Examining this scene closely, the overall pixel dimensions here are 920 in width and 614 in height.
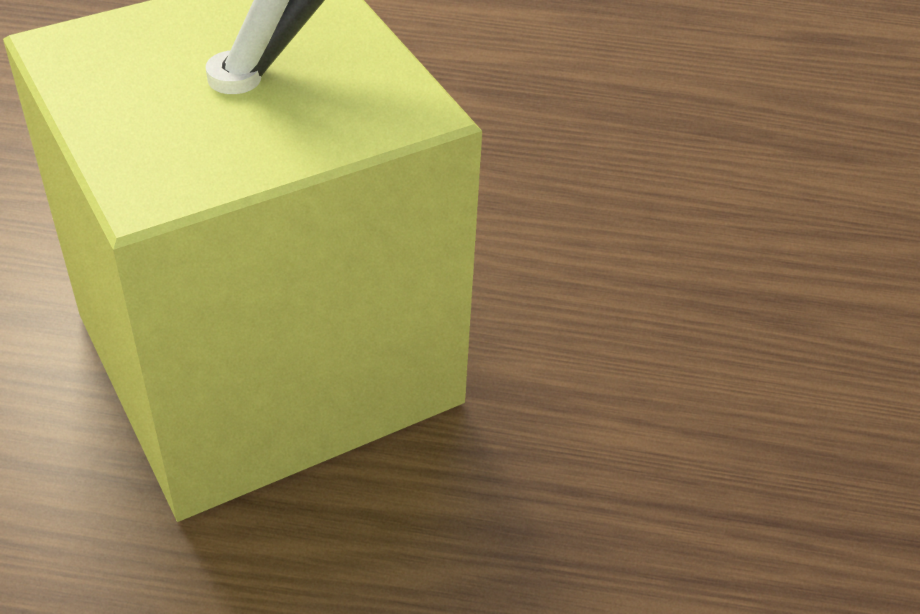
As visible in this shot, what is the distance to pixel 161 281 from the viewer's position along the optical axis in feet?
1.161

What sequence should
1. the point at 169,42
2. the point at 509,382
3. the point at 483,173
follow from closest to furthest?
the point at 169,42 → the point at 509,382 → the point at 483,173

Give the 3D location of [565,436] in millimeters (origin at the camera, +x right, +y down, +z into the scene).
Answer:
(41, 51, 471)

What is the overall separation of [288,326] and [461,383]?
0.096m

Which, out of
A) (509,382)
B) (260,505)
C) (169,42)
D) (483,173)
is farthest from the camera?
(483,173)

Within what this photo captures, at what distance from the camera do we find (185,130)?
37.2 centimetres

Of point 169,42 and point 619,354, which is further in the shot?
point 619,354

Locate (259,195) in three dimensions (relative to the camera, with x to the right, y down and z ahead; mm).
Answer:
(-59, -33, 353)

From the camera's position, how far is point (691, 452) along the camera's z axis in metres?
0.468

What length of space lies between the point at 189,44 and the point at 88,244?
7.6 centimetres

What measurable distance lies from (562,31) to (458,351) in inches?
11.06

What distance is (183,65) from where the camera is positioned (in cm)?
39.6

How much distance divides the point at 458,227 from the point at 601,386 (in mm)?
118

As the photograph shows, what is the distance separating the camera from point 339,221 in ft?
1.230

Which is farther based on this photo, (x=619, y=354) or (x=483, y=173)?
(x=483, y=173)

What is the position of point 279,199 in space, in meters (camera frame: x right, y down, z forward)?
(-0.054, -0.032, 0.356)

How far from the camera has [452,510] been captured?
0.445 m

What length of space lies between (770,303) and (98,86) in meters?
0.297

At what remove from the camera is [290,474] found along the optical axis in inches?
17.75

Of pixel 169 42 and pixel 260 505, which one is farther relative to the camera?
pixel 260 505

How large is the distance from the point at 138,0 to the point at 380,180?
365 mm

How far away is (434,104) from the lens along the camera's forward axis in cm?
38.6

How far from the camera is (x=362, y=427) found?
45.4 cm
